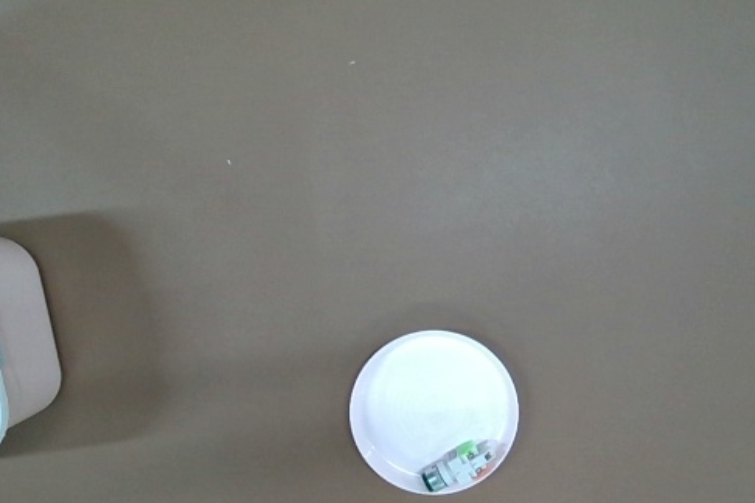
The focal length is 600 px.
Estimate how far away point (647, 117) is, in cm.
63.6
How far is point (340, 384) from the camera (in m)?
0.67
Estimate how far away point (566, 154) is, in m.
0.64
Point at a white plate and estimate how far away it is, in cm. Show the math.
Position in the image: (418, 398)
Edges: (348, 412), (519, 412)
Span in pixels = 519 - 348 = 171 px
True span ≈ 18.8 cm
Depth = focal length * true span / span in pixels = 600 * 18.8 / 171 = 66.0 cm
